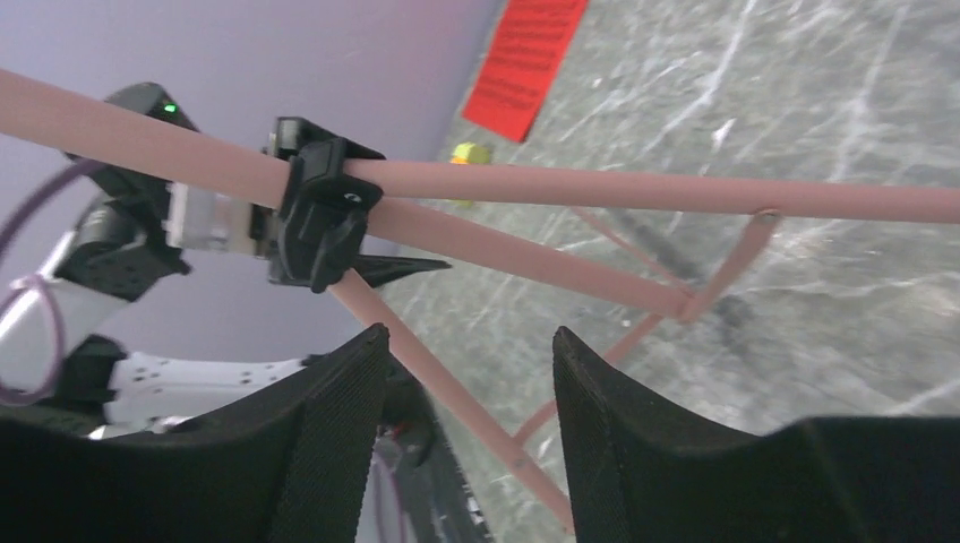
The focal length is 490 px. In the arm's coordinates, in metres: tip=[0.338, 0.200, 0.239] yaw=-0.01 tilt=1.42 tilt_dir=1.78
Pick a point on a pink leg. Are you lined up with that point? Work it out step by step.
Pink leg: pixel (351, 291)
Spot straight below the gripper: (826, 403)
Offset right in the picture: about -0.085 m
Offset up in the picture: about 0.039 m
Picture right, in the arm's axes = (cos(yaw), sin(yaw)) = (cos(-0.01), sin(-0.01)) = (1.000, -0.010)
Picture up, in the arm's axes = (-sin(yaw), cos(yaw)) = (0.010, 1.000)
Move = offset right * picture right + offset up * picture up = -0.085 * (1.000, -0.010) + 0.039 * (0.010, 1.000) = (-0.085, 0.040) m
New position = tip + move = (0.338, 0.200) + (-0.085, 0.040) = (0.253, 0.240) m
Distance to move = sqrt((-0.085)^2 + 0.040^2) = 0.094 m
Lined up (within 0.02 m)? 0.094 >= 0.02, so no
